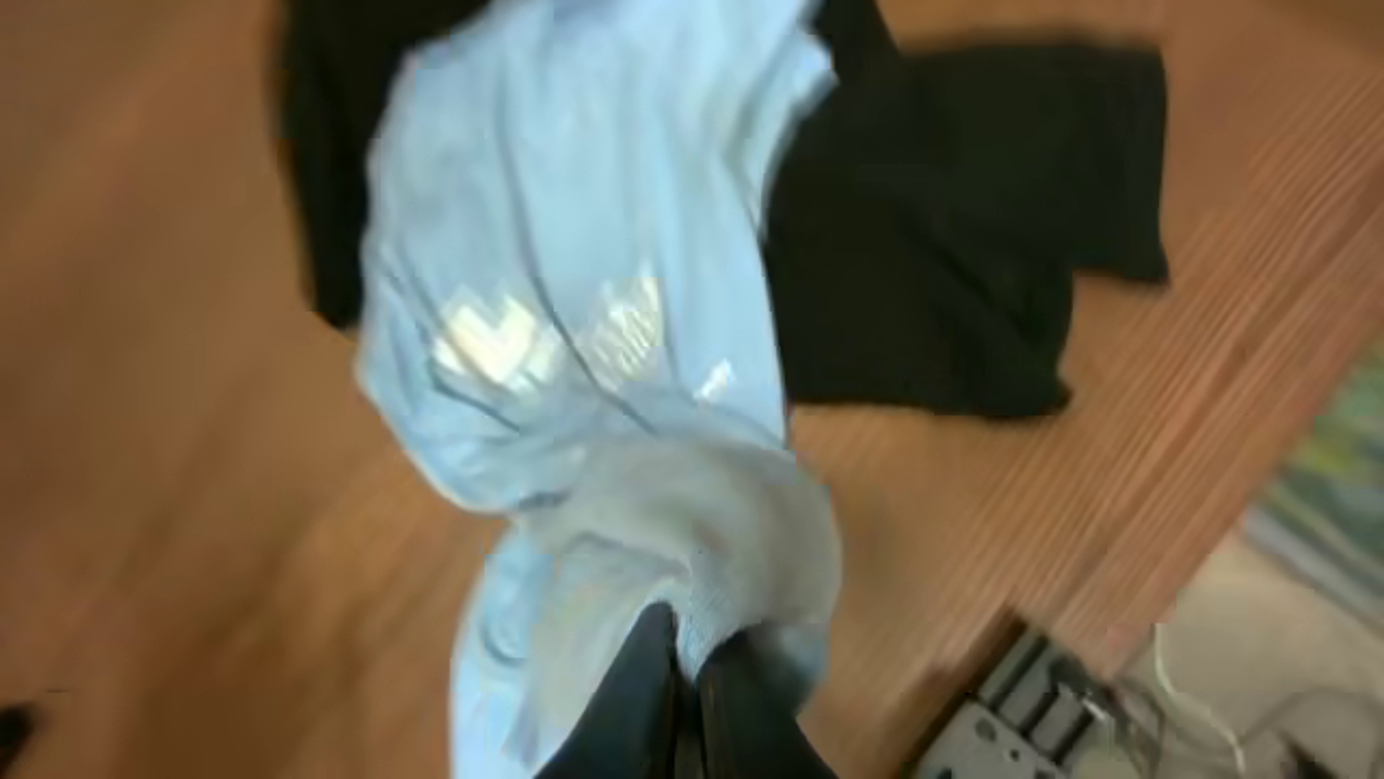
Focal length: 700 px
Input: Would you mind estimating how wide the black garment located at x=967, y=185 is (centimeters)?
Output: Something like 22.5 cm.
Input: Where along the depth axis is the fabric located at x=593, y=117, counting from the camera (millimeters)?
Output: Looks like 447 mm.
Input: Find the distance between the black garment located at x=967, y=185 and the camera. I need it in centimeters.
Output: The depth is 40.5 cm.
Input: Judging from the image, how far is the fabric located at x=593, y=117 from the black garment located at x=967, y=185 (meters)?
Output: Straight line: 0.233 m.
